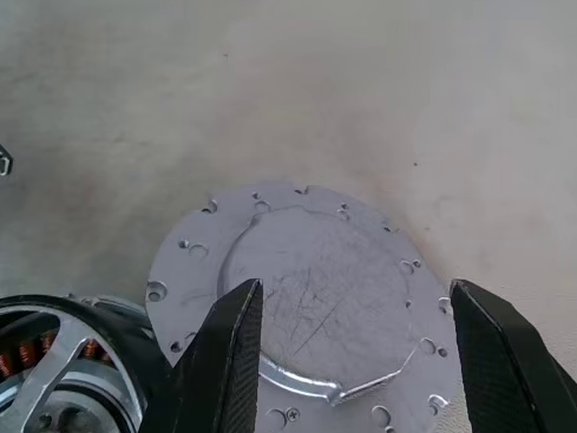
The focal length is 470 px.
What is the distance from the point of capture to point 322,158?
18.0 cm

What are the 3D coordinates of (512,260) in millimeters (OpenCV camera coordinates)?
(78, 15, 159)

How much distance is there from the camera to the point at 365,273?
0.446 feet

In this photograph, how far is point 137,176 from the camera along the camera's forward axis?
0.584ft

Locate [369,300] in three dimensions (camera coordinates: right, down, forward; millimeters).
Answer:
(23, 24, 130)

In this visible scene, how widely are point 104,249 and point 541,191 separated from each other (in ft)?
0.525

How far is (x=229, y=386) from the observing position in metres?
0.068

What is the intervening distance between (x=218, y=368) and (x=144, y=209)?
0.372 ft

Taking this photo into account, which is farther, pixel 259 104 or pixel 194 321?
pixel 259 104

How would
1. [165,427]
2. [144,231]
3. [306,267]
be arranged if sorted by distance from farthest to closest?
[144,231] > [306,267] > [165,427]

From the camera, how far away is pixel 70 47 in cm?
21.2

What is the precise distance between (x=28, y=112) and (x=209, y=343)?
6.52 inches

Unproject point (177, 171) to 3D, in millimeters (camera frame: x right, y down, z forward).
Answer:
(-42, -17, 179)

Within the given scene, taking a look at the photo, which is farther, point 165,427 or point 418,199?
point 418,199

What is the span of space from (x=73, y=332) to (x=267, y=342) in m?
0.045

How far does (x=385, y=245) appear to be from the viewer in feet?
0.481

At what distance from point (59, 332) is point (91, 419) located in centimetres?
2.6

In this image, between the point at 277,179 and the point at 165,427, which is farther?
the point at 277,179

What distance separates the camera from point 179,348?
0.118 meters

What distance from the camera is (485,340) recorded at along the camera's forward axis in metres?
0.079

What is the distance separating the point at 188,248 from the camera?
134 mm

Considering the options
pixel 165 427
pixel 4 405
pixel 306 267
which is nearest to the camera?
pixel 165 427
